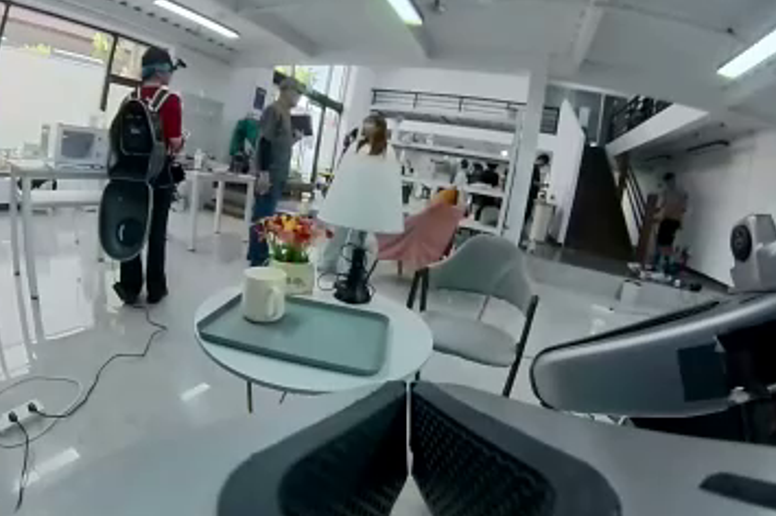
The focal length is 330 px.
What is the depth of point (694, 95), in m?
3.230
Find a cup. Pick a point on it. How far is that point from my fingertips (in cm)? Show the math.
Where the fingertips would meet: at (426, 375), depth ≈ 11.0 cm
Cup: at (265, 285), depth ≈ 57.9 cm
Forward = object depth − fingertip depth = 57.9 − 11.0 = 46.9 cm
Right of the fingertips ≈ -26.2 cm
Down from the fingertips ≈ 6.0 cm
Total distance = √(forward² + right² + down²) = √(46.9² + (-26.2)² + 6.0²) = 54.1 cm
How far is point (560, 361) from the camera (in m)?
0.125
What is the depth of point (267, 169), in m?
2.531
